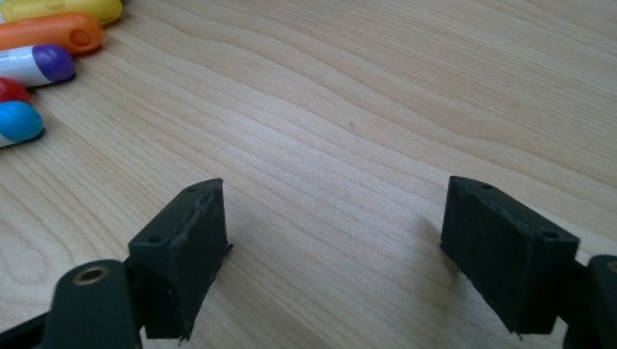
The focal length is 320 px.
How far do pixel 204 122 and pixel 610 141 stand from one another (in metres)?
0.161

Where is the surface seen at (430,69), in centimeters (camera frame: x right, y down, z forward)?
(5.6, -4.8, 14.4)

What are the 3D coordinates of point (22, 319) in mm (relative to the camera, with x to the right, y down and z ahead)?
(-84, 43, 93)

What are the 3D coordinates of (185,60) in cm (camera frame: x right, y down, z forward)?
(-5.7, -5.4, 14.7)

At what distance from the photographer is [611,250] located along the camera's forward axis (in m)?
0.103

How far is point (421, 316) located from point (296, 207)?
0.169ft

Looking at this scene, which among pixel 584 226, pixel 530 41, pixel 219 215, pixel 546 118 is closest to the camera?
pixel 219 215

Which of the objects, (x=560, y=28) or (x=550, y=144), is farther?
(x=560, y=28)

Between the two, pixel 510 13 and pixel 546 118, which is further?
pixel 510 13

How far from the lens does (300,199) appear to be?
0.367ft

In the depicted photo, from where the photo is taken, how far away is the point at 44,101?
135 millimetres

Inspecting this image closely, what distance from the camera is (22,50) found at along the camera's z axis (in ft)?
0.421

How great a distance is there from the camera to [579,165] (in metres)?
0.118

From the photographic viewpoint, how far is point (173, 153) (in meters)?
0.122

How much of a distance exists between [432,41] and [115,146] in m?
0.150

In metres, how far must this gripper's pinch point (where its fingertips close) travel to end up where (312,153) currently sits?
0.019

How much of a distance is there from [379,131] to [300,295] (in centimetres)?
6.9

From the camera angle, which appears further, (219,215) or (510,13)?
(510,13)

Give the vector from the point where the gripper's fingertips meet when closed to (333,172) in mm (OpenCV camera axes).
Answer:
(1, -7, 5)

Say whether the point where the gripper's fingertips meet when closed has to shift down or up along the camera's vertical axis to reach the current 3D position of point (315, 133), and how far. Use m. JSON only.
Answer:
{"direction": "up", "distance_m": 0.023}

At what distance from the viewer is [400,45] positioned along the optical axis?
0.152 metres

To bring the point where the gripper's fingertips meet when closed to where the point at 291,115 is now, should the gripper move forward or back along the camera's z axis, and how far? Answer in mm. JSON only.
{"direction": "forward", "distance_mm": 18}

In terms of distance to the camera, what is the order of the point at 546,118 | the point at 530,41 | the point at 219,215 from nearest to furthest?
the point at 219,215 → the point at 546,118 → the point at 530,41

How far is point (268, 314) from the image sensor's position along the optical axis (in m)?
0.093

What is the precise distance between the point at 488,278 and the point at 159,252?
7.1 centimetres

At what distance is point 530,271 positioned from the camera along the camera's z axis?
0.061 m
